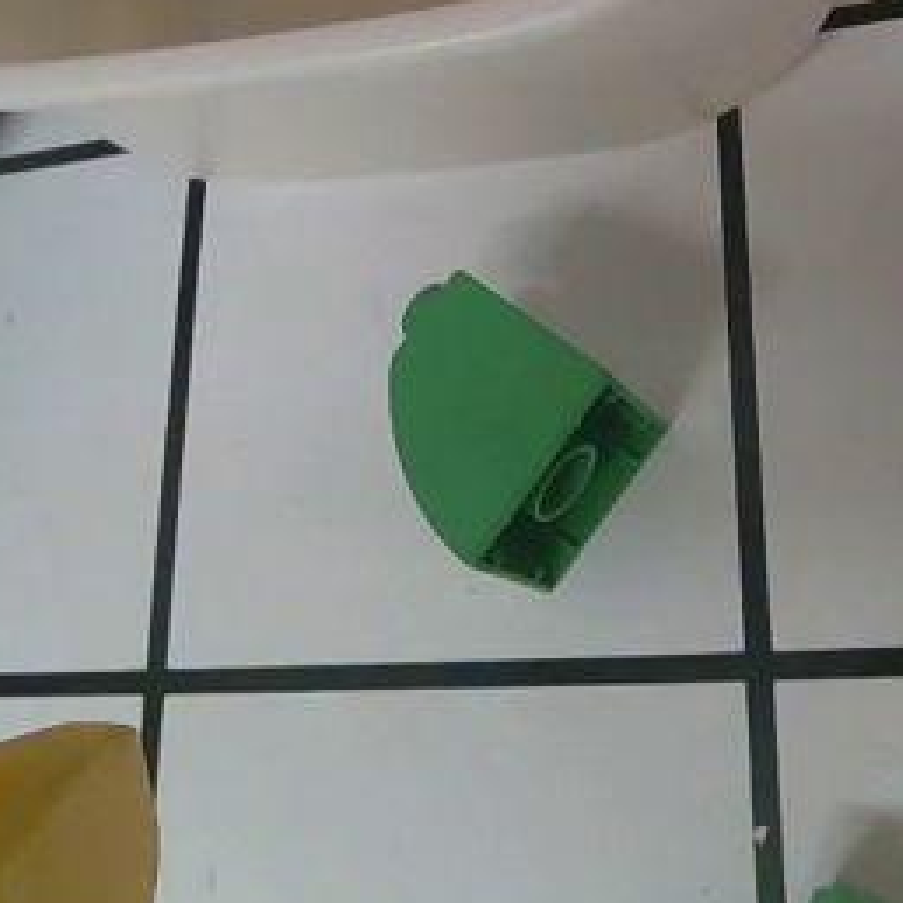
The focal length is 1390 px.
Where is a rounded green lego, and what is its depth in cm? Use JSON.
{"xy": [523, 425], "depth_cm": 18.4}
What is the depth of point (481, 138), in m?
0.21
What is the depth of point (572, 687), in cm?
20.2
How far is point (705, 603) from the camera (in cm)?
19.9
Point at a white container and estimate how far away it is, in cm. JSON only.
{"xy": [390, 40], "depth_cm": 17.0}
